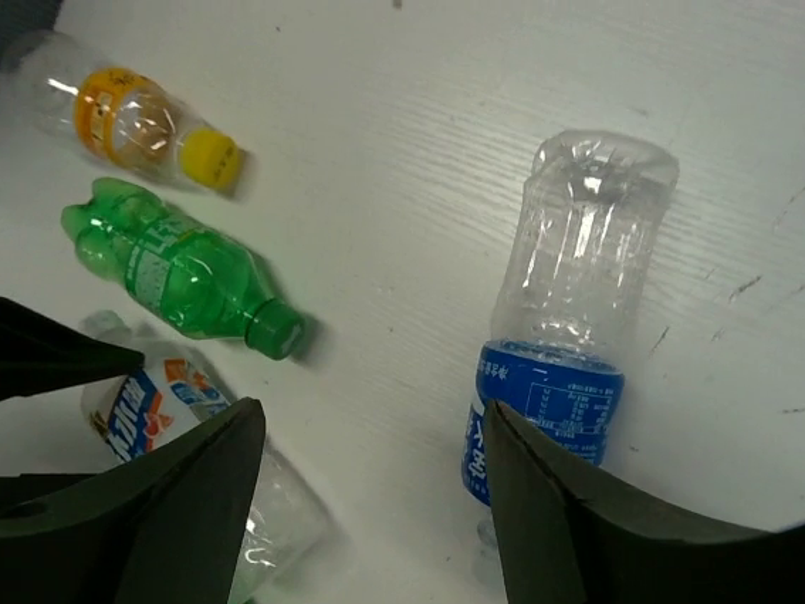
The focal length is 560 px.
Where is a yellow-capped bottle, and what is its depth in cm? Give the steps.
Pixel: (81, 98)
Endpoints: (99, 157), (143, 75)
Apparent size = √((143 − 99)² + (157 − 75)²) = 93 px
Physical size ≈ 5.5 cm
Distance = focal length × physical size / apparent size = 560 × 5.5 / 93 = 33.1 cm
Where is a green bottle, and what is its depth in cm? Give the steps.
Pixel: (195, 277)
Endpoints: (155, 313), (212, 230)
Apparent size = √((212 − 155)² + (313 − 230)²) = 101 px
Physical size ≈ 5.7 cm
Distance = focal length × physical size / apparent size = 560 × 5.7 / 101 = 31.6 cm
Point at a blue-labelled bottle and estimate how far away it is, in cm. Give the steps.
Pixel: (599, 188)
Endpoints: (496, 305), (626, 339)
Apparent size = √((626 − 496)² + (339 − 305)²) = 134 px
Physical size ≈ 6.7 cm
Distance = focal length × physical size / apparent size = 560 × 6.7 / 134 = 28.0 cm
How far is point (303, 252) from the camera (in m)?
0.337
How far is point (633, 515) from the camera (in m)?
0.075
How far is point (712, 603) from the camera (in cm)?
5.0
